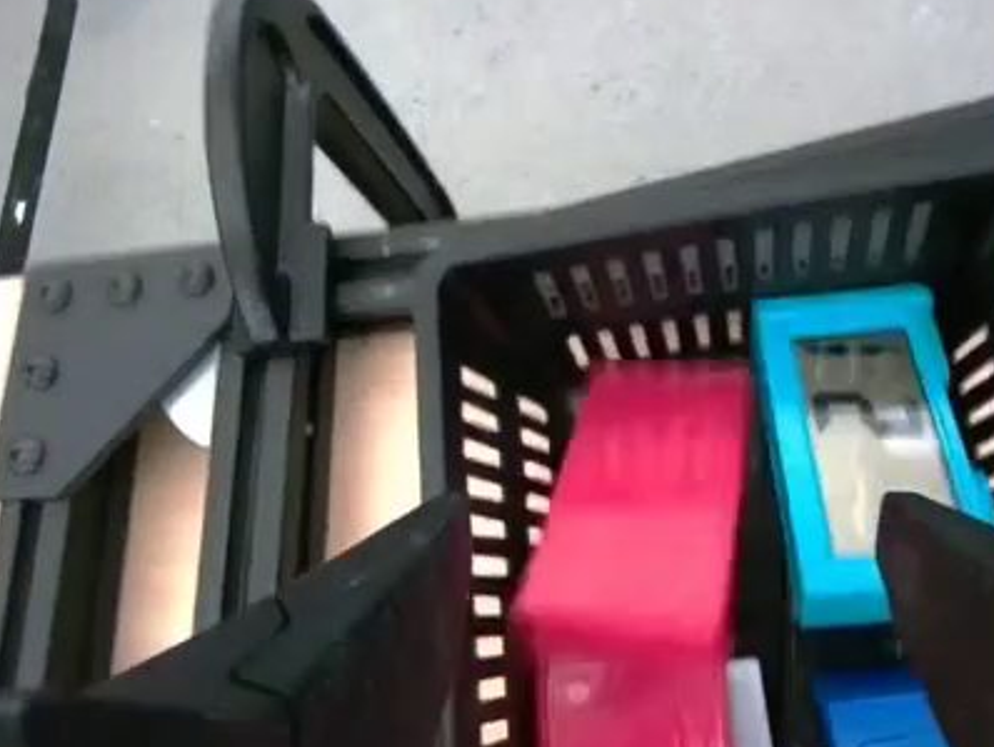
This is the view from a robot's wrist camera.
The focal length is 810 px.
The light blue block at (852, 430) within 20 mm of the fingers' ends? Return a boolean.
False

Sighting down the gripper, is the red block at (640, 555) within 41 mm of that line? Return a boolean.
True

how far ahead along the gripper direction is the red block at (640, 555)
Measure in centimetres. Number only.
2.0

